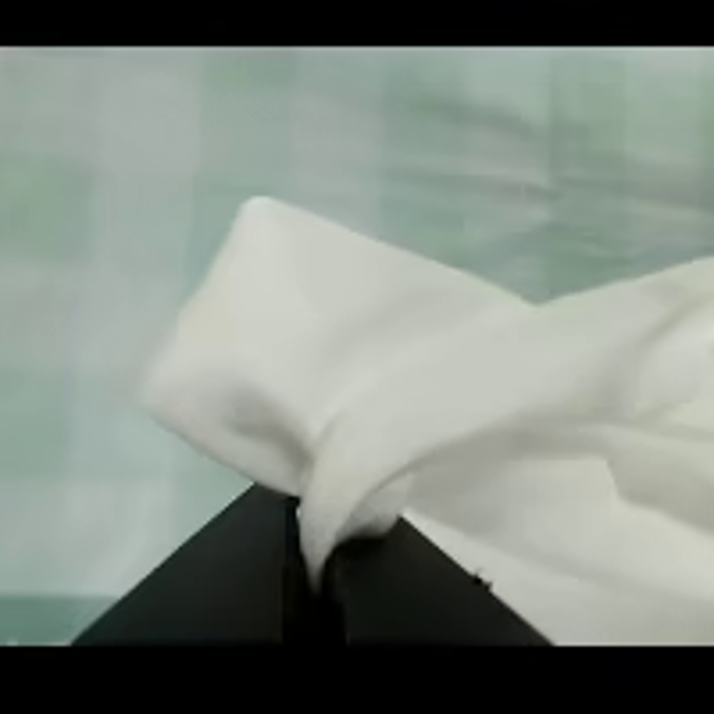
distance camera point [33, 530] Roughly 303 mm.
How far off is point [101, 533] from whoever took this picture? Roughly 309 mm.
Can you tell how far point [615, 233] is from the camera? Roughly 390 mm.
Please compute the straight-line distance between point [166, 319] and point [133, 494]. Roughly 67 mm.
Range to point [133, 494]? Roughly 314 mm.
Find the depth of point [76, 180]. Roughly 326 mm.
